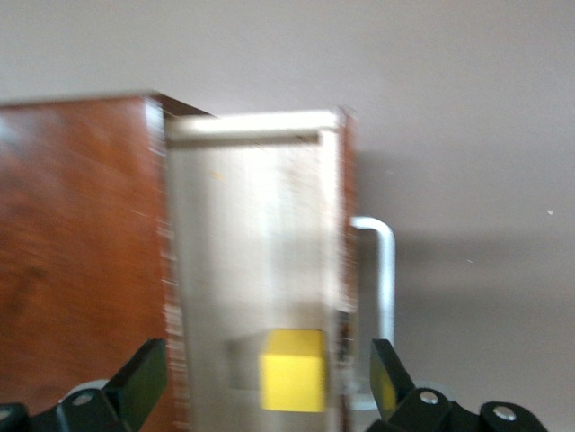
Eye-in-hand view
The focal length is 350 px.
[request] What depth would a depth sensor at the camera report for the yellow block seen at (293, 370) (cm)? Answer in JSON.
[reply] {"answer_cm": 26.7}
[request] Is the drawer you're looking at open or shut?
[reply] Open.
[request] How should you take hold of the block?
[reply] Grip it gently by two opposite sides.
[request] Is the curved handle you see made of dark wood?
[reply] No, it's silvery and looks metallic.
